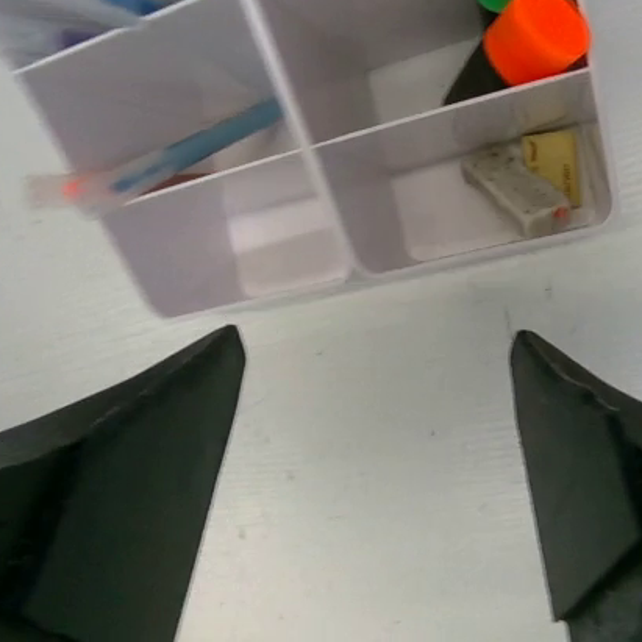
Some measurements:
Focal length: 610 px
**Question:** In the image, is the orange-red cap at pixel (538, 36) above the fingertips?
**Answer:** yes

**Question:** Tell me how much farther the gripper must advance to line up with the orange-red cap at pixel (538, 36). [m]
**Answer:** approximately 0.081 meters

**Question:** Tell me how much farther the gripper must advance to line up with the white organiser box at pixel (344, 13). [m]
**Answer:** approximately 0.132 meters

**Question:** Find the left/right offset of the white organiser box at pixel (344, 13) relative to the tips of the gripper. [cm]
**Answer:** left 1.5 centimeters

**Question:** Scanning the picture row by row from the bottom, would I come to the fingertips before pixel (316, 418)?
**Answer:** no

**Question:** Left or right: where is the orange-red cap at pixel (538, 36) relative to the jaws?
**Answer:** right

